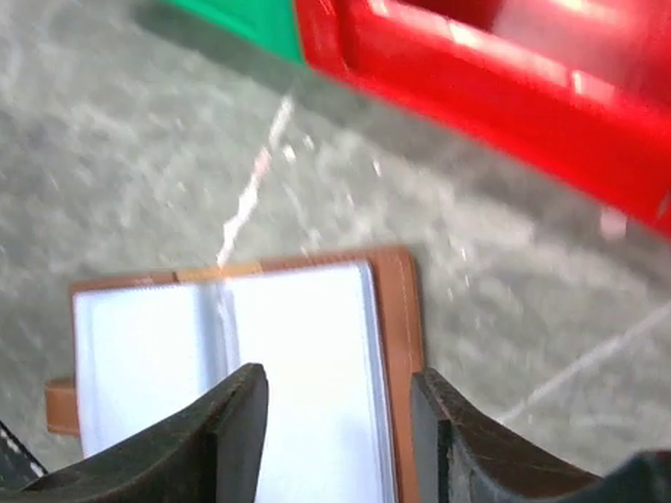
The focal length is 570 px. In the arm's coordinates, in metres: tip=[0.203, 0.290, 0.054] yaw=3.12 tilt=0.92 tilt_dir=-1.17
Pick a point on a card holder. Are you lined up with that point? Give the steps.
Card holder: at (306, 335)
Going straight down, the gripper lands at: (407, 354)
Gap right in the picture ≈ -0.035 m
Gap up in the picture ≈ 0.005 m
Picture right, in the arm's axes = (cos(yaw), sin(yaw)) = (cos(3.12), sin(3.12)) = (-1.000, 0.022)
Picture up, in the arm's axes = (-sin(yaw), cos(yaw)) = (-0.022, -1.000)
Move = gap right * picture right + gap up * picture up = -0.035 * (-1.000, 0.022) + 0.005 * (-0.022, -1.000) = (0.035, -0.006) m
New position = tip + move = (0.203, 0.290) + (0.035, -0.006) = (0.238, 0.284) m
Distance to move = sqrt(0.035^2 + (-0.006)^2) = 0.036 m
Lined up (within 0.02 m)? 0.036 >= 0.02, so no
